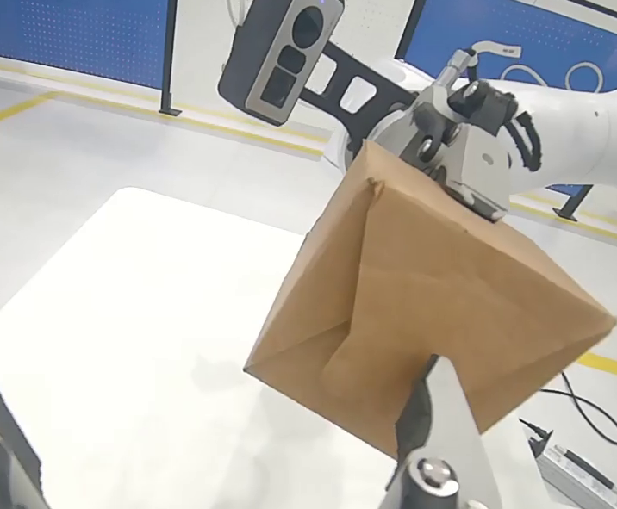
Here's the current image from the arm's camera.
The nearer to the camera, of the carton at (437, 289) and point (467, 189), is the carton at (437, 289).
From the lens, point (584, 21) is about 289.5 centimetres away.
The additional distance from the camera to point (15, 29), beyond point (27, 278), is 154.5 centimetres.
